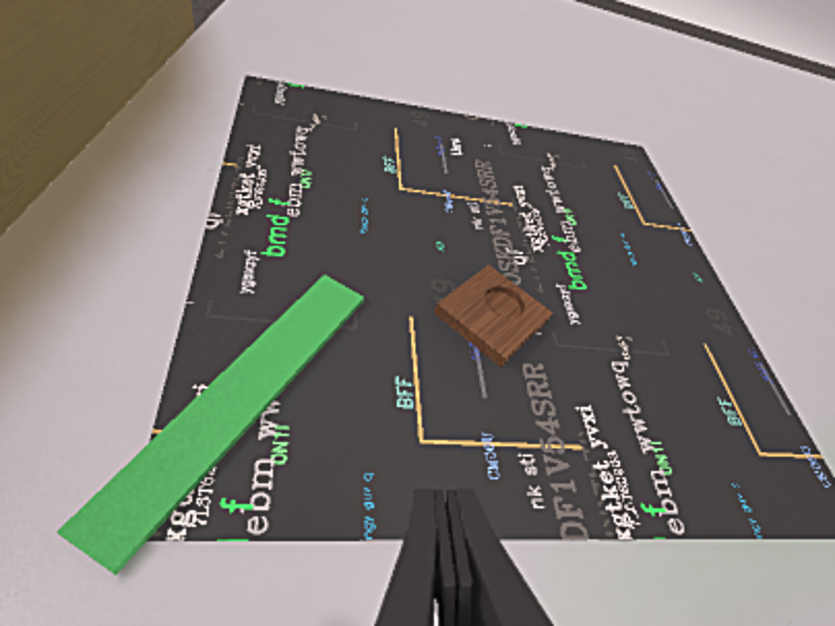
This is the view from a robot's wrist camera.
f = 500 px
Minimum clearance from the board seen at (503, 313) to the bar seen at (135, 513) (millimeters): 49
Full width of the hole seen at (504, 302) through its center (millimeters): 30
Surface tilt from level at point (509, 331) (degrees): 0
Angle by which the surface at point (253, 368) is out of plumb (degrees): 90
